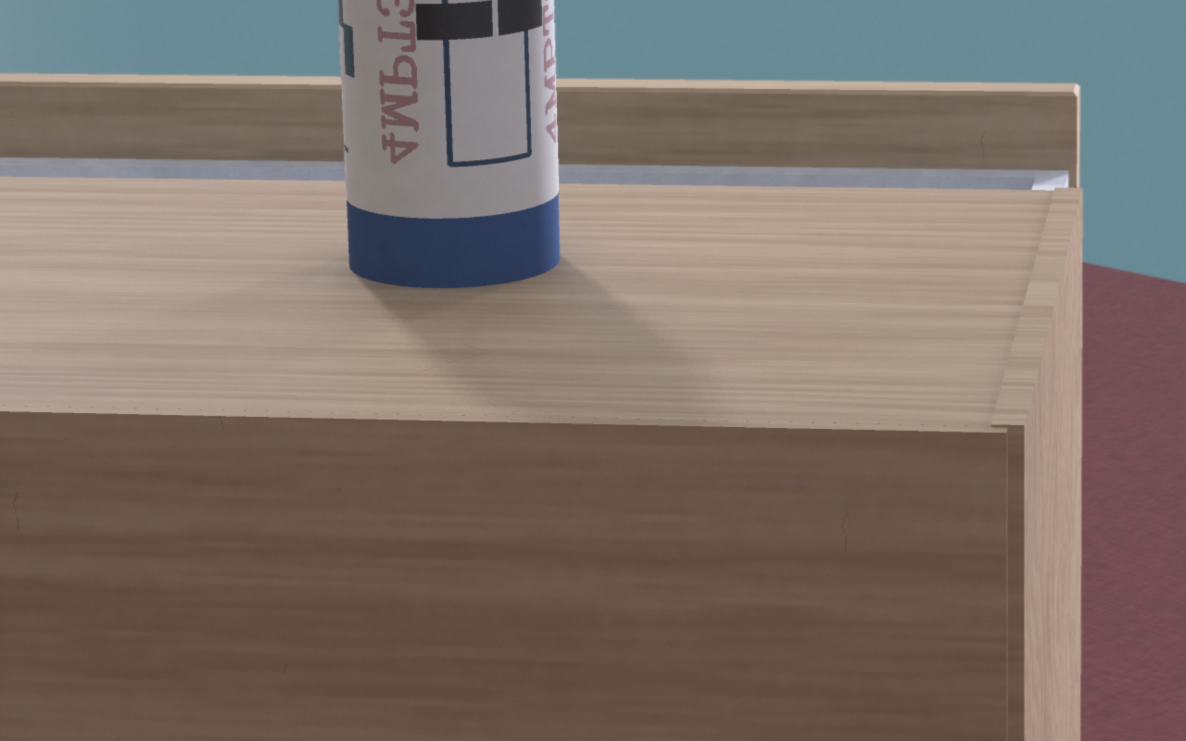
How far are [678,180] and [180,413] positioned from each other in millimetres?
327

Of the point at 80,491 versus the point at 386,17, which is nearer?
the point at 80,491

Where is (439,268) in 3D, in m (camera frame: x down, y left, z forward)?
(-0.021, 0.032, 0.955)

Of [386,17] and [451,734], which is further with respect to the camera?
[386,17]

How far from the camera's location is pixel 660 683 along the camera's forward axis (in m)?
0.869

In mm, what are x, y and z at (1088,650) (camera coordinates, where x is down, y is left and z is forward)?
(302, -534, 4958)

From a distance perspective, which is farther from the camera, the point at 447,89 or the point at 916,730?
the point at 447,89

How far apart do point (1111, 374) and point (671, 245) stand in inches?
199.30

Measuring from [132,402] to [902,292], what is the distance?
0.167 meters

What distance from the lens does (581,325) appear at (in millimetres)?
925

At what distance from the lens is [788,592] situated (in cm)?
86.0

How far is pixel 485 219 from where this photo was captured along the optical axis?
3.127 feet

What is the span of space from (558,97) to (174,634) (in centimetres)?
33.4

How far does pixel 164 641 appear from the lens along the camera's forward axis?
88.2 cm

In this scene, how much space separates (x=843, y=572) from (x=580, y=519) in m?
0.050

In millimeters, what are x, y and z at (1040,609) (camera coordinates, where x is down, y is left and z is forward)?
(47, -88, 904)

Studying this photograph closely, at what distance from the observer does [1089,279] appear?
6482 mm

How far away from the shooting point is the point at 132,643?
2.899 ft

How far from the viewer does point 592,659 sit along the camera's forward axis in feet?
2.852

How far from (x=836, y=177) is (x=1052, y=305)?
245mm

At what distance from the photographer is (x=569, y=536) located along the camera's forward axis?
33.99 inches
